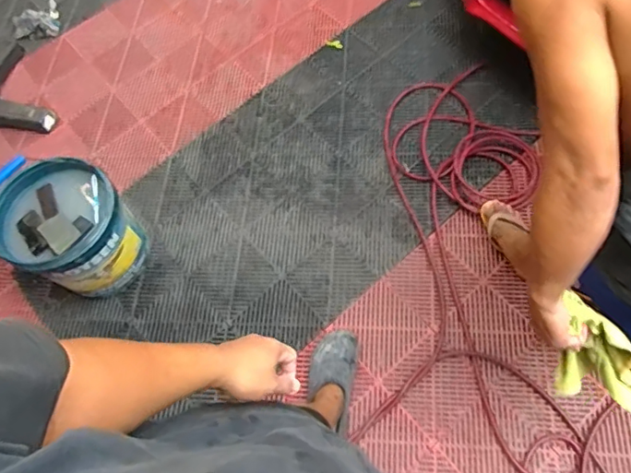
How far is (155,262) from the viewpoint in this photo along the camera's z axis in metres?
1.66

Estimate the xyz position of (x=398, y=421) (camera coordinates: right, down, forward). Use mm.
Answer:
(207, 461, 1353)

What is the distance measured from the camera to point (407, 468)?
1312 mm

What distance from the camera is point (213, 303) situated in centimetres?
157.1

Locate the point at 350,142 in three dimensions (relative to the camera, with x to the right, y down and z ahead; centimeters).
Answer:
(11.4, -30.9, 172.8)

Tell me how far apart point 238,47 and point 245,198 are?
26.52 inches

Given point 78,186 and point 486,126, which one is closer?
point 78,186

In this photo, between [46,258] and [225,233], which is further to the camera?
[225,233]

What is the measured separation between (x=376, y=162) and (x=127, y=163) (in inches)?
34.71

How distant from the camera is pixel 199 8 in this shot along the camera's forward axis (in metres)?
2.13

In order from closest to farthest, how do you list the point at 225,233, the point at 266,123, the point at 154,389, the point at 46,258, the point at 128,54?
the point at 154,389 < the point at 46,258 < the point at 225,233 < the point at 266,123 < the point at 128,54

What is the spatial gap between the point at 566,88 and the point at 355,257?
990mm

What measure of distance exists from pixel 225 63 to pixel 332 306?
1.03 m

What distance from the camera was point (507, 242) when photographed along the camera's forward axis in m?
1.48

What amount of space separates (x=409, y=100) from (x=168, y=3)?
1099 mm

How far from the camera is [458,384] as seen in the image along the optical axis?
1364 millimetres

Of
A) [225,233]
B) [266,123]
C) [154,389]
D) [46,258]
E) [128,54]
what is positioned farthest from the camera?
[128,54]

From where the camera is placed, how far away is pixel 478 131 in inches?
65.52

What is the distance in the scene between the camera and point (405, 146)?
168.6 cm

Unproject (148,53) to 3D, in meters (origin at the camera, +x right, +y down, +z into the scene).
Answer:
(-0.635, -0.696, 2.029)

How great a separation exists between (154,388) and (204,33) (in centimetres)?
182.2

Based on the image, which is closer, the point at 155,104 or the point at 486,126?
the point at 486,126

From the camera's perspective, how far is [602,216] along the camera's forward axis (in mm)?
649
